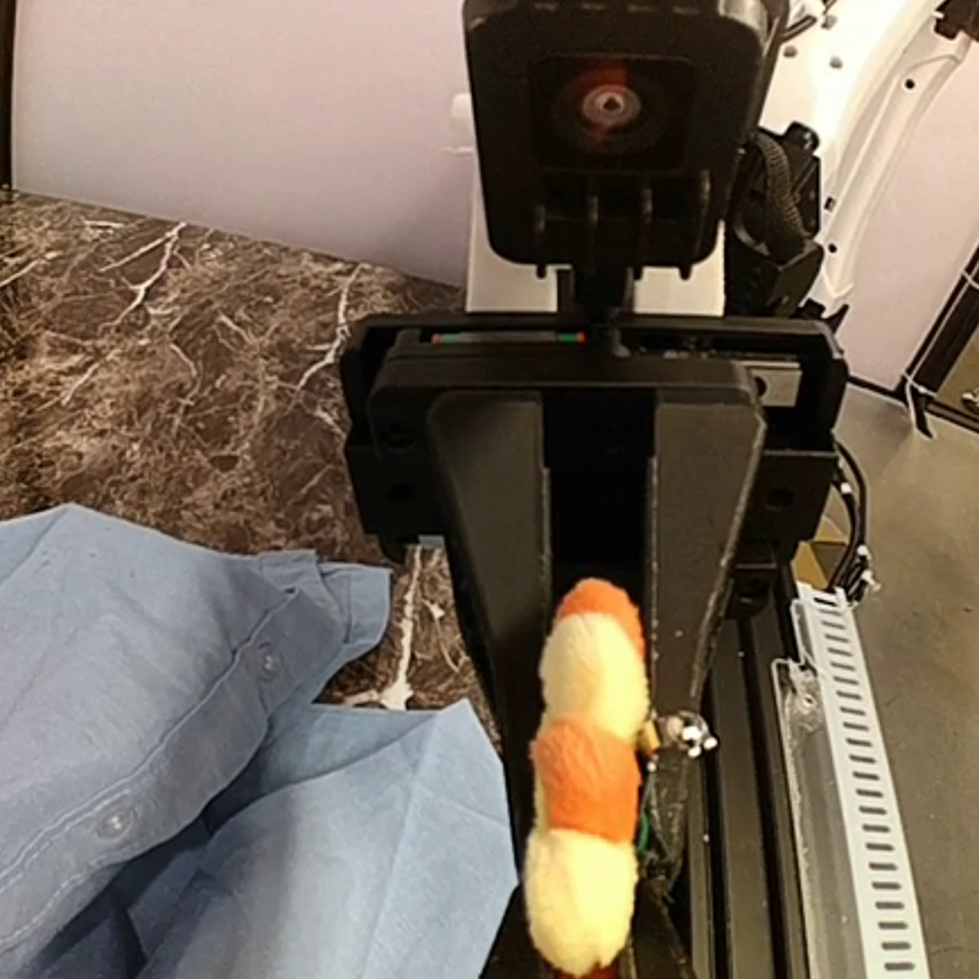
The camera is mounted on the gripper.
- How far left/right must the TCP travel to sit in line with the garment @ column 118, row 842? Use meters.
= left 0.121
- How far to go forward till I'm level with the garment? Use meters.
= 0.061
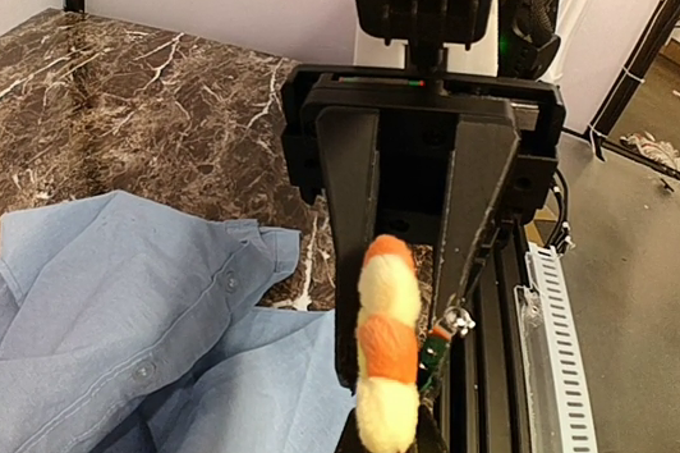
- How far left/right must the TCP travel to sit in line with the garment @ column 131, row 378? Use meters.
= left 0.114
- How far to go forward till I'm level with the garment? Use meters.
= 0.059
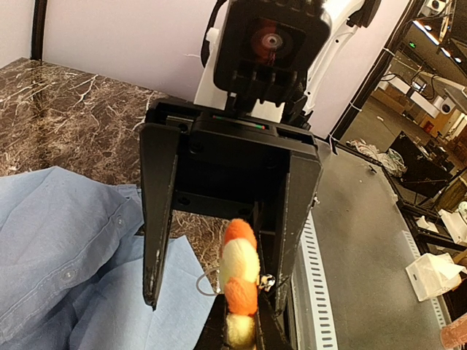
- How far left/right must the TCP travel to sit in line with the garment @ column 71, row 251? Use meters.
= left 0.127
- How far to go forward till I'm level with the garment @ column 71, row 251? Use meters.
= 0.062
